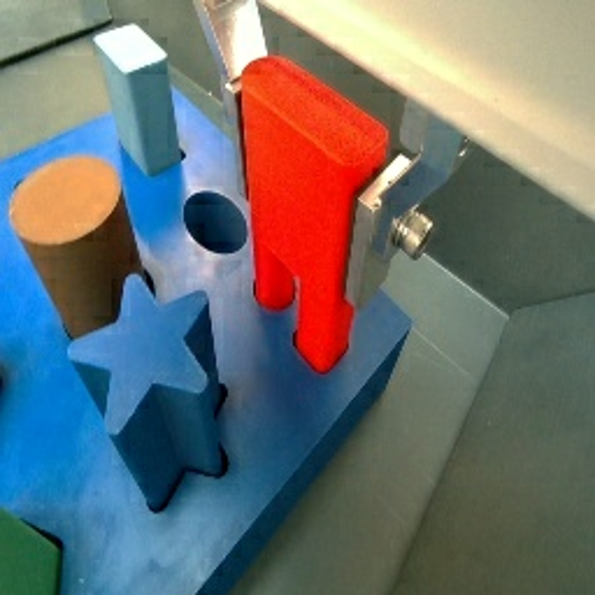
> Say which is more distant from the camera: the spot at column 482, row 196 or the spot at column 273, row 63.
The spot at column 482, row 196
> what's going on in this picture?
a metal gripper is holding a red two-legged block at a blue board that has several other colored shaped pegs sitting in it.
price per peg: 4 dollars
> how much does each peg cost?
4 dollars
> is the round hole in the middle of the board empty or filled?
it's empty
